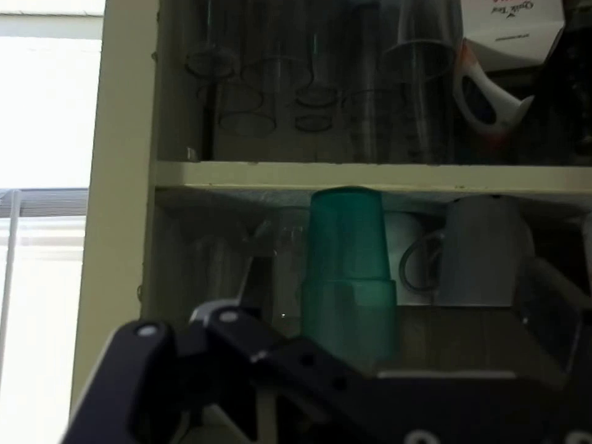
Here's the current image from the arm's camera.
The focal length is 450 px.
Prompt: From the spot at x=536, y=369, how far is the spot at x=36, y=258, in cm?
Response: The Euclidean distance from the spot at x=536, y=369 to the spot at x=36, y=258 measures 74.0 centimeters.

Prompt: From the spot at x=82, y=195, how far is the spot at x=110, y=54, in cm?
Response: The Euclidean distance from the spot at x=82, y=195 to the spot at x=110, y=54 measures 36.5 centimeters.

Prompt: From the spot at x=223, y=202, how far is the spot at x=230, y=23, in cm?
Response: The Euclidean distance from the spot at x=223, y=202 to the spot at x=230, y=23 measures 25.5 centimeters.

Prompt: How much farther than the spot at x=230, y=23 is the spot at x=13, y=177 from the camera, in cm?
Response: Along the depth axis, the spot at x=13, y=177 lies beyond the spot at x=230, y=23 by 17.2 centimeters.

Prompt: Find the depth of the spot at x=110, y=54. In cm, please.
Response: From the viewpoint of this photo, the spot at x=110, y=54 is 37.8 centimeters away.

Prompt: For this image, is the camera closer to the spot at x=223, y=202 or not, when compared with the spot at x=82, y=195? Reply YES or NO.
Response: YES

